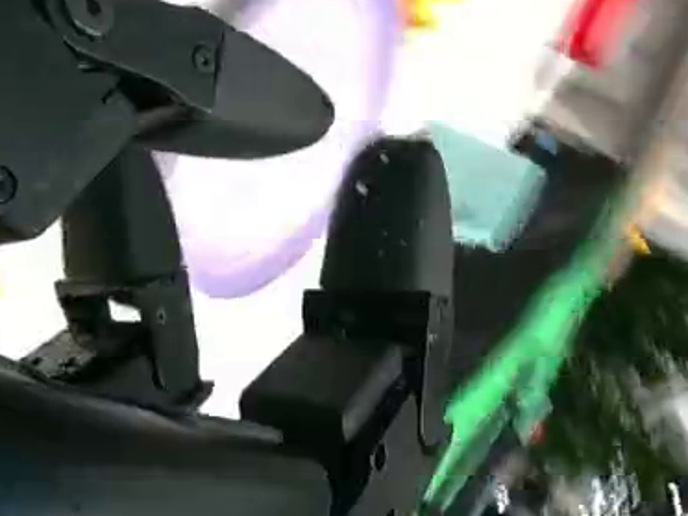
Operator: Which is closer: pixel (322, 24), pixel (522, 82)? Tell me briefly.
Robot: Closer: pixel (322, 24)
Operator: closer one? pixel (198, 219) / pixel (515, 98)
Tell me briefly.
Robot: Closer: pixel (198, 219)
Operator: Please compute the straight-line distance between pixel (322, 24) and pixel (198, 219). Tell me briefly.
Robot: Roughly 0.124 meters in a straight line.
